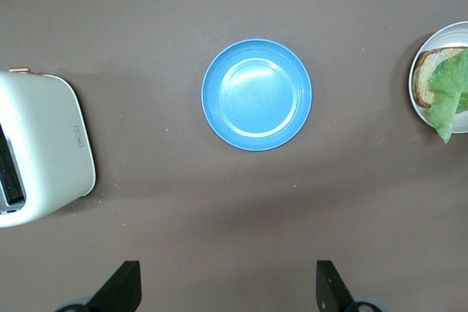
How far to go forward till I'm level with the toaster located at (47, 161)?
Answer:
around 27.5 centimeters
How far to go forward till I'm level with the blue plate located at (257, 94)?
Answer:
around 40.3 centimeters
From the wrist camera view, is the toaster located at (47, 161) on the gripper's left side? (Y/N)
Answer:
Y
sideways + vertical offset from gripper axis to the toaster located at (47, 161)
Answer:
left: 28.7 centimeters, up: 2.7 centimeters
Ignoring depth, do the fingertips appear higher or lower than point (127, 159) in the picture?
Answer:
lower
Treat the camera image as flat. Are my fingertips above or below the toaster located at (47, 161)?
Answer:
below
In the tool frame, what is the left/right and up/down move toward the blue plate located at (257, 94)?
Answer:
right: 2.6 centimeters, up: 13.7 centimeters
